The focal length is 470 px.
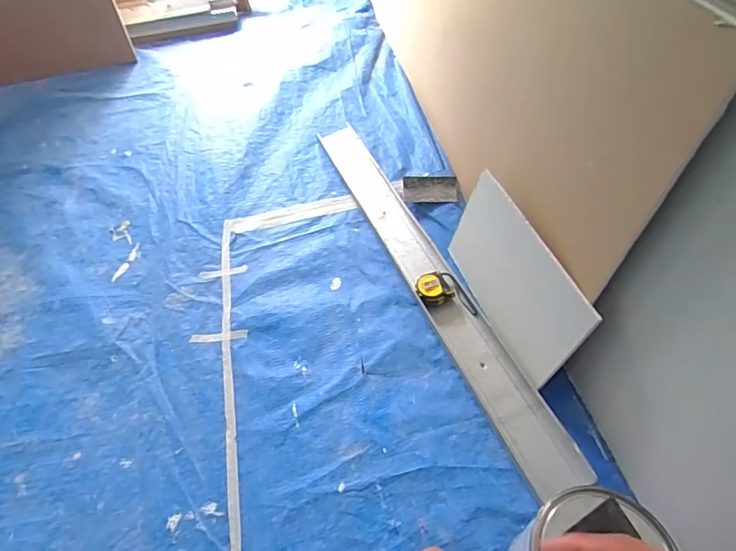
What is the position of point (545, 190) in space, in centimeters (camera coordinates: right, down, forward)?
(33.8, -16.2, 89.4)

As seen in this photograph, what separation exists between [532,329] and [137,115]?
1.434 m

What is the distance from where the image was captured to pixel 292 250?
112.5 cm

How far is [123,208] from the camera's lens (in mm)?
1268

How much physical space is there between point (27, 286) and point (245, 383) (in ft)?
2.059

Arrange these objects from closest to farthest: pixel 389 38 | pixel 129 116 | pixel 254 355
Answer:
pixel 254 355
pixel 129 116
pixel 389 38

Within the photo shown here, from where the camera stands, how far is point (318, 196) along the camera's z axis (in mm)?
1239

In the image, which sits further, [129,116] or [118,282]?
[129,116]

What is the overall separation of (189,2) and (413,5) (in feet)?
3.334

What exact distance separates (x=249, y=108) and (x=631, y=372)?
132.5 cm

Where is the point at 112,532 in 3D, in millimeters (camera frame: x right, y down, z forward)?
(-416, 420, 766)

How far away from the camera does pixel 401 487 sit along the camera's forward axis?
0.774 m

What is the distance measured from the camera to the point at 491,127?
1.068m

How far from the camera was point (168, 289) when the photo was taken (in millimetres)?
1074

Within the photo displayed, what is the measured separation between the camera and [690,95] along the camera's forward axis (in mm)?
523

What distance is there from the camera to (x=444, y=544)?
718 millimetres

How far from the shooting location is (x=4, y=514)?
31.29 inches

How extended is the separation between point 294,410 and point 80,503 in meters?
0.385

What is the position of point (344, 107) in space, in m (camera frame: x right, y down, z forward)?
(-0.075, -0.535, 1.492)

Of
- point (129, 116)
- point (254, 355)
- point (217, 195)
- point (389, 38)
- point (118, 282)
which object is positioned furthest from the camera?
point (389, 38)

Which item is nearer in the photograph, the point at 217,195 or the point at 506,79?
the point at 506,79

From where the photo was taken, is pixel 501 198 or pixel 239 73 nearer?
pixel 501 198

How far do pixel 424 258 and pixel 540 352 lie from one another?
1.165 feet
